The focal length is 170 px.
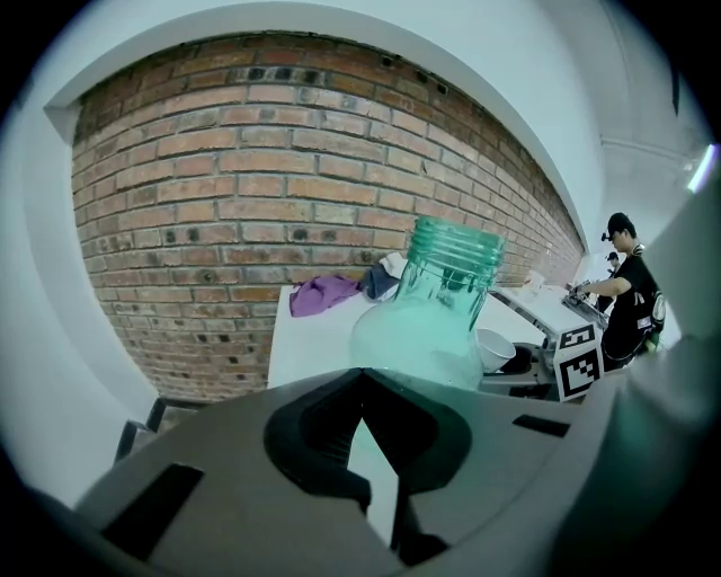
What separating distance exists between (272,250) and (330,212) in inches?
7.29

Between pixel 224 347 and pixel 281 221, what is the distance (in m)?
0.498

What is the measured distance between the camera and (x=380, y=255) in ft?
1.718

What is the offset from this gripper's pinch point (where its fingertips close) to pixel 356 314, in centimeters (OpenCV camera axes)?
(-1.9, 1.1, 29.2)

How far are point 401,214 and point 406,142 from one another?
0.692ft

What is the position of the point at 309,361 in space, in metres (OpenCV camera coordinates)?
(-0.088, 0.124, 0.268)

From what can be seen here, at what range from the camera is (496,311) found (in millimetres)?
508

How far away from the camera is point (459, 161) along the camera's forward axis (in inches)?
17.68

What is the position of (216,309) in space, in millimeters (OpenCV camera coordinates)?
(-449, 67, 435)

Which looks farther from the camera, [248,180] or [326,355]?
[248,180]

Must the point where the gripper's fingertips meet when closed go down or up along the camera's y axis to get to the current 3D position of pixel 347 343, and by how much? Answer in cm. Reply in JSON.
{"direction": "down", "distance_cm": 5.4}

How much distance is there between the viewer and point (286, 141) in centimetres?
30.6

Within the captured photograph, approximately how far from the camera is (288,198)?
0.372m

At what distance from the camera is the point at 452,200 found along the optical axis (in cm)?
50.9

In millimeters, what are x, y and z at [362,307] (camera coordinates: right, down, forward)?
(3, 49, 433)

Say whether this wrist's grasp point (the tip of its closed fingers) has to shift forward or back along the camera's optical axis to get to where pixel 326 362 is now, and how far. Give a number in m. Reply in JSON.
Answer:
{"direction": "forward", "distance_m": 0.163}

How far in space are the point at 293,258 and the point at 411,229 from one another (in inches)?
14.55

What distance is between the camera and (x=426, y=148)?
40.4cm

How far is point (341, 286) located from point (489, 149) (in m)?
0.759

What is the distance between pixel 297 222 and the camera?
1.331 ft

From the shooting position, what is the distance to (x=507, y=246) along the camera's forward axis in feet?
2.376

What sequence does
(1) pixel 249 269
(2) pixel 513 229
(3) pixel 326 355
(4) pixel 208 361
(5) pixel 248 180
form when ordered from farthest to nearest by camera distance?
(2) pixel 513 229
(4) pixel 208 361
(1) pixel 249 269
(5) pixel 248 180
(3) pixel 326 355

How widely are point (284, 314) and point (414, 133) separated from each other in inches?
23.40

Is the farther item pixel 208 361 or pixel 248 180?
pixel 208 361

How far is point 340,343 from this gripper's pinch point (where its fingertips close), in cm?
22.1

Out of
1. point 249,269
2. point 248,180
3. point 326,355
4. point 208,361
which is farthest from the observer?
point 208,361

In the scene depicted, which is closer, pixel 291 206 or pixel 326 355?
pixel 326 355
